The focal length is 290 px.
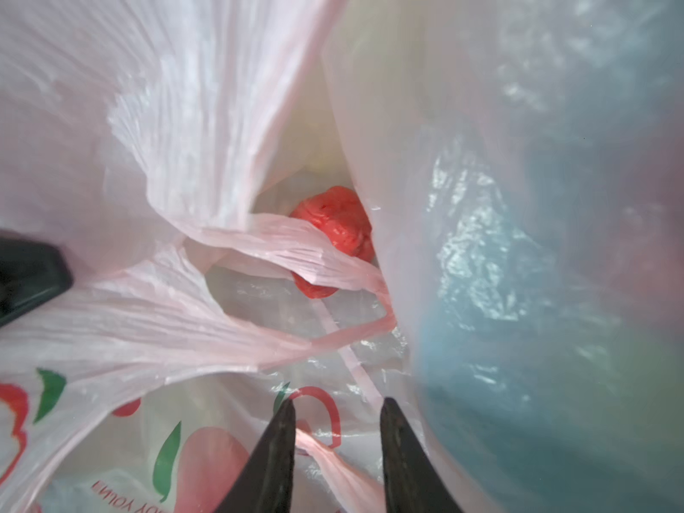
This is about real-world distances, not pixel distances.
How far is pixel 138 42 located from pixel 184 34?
0.014 m

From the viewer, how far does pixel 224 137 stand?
6.6 cm

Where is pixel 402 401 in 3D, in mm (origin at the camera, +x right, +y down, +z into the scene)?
(40, 90, 193)

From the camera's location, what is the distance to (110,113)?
0.073 meters

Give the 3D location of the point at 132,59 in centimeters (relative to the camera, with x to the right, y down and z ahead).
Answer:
(-4.8, -4.2, 6.5)

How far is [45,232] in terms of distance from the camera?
78 millimetres

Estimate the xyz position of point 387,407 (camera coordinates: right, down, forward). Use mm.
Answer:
(14, 42, 88)

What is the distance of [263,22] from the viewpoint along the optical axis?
53 millimetres

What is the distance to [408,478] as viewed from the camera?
0.064m

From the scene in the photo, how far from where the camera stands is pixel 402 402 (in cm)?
19.3

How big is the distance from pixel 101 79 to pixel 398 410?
0.371ft

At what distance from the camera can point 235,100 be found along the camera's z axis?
0.061 m

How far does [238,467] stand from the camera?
18.8 centimetres

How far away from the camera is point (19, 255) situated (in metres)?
0.073

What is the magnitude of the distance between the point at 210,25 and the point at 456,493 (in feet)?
0.553
